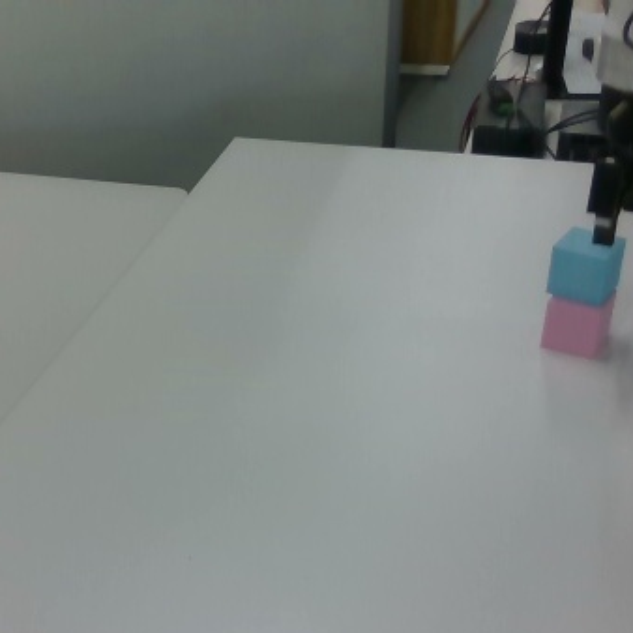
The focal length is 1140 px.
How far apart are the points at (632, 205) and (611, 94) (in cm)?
17.0
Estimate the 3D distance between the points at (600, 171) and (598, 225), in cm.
6.8
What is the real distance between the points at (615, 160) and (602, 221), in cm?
7.2
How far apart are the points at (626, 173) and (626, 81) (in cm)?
10.1
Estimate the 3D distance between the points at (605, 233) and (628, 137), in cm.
10.2
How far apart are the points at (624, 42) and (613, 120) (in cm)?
8.3
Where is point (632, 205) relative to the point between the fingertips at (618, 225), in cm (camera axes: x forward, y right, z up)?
2.3, 2.4, 2.8
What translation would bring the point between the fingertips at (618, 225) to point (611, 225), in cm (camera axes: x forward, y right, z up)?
-4.9, -2.7, -1.0
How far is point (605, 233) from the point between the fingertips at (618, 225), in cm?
6.0
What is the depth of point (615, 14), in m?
1.126
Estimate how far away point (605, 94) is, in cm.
117.7
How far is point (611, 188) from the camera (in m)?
1.180
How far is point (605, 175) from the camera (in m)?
1.178
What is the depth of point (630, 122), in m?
1.167
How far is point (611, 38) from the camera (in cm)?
113.4
